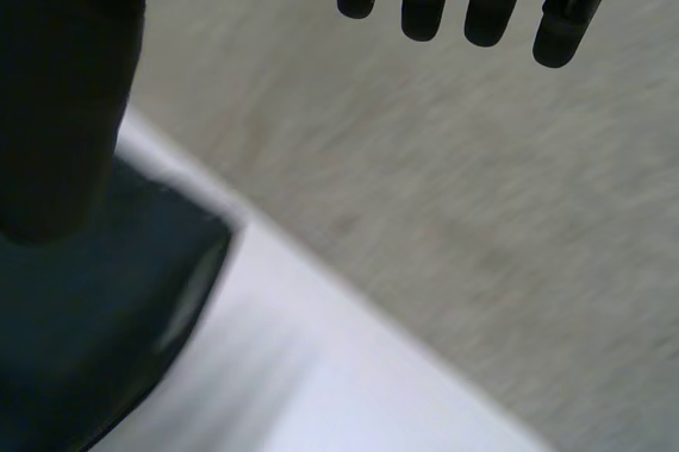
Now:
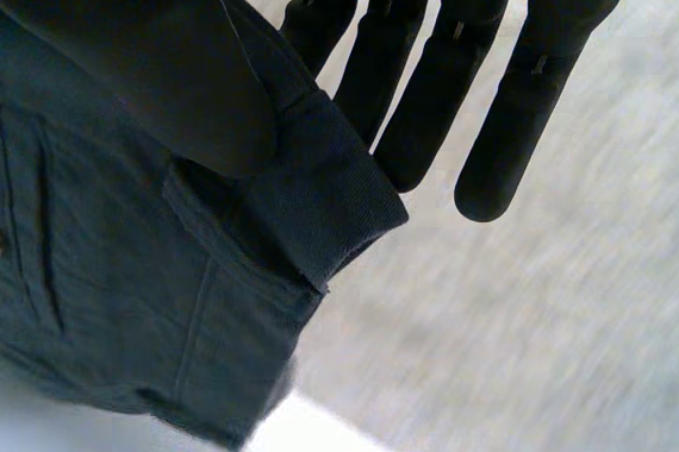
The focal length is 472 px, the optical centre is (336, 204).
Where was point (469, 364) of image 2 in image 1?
[545, 292]
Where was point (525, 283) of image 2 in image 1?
[620, 220]
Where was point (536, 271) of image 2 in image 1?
[634, 210]
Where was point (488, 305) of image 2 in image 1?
[576, 237]
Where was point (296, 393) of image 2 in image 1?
[368, 295]
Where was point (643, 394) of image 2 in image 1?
out of view
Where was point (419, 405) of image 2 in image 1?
[488, 323]
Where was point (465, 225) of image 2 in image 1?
[566, 153]
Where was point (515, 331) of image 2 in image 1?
[599, 266]
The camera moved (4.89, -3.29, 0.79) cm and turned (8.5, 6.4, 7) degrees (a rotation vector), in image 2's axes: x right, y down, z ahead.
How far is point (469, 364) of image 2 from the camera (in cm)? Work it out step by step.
In image 1: (545, 292)
Lens distortion: small
With the camera's turn undone = (545, 292) rotated by (-8.5, -6.4, -7) degrees = (504, 338)
Shift in x = 504 - 469 = 35 px
Pixels from centre = 504 - 336 = 168 px
Depth = (focal length * move right - pixels from centre * move ahead) / shift = (472 * 4.89 - 168 * 0.79) / 35 = (2308.08 - 132.72) / 35 = 2175.36 / 35 = 62.2 cm
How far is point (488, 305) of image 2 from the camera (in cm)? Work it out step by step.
In image 1: (576, 237)
Lens distortion: small
With the camera's turn undone = (576, 237) rotated by (-8.5, -6.4, -7) degrees = (523, 279)
Shift in x = 523 - 488 = 35 px
Pixels from centre = 523 - 336 = 187 px
Depth = (focal length * move right - pixels from centre * move ahead) / shift = (472 * 4.89 - 187 * 0.79) / 35 = (2308.08 - 147.73) / 35 = 2160.35 / 35 = 61.7 cm
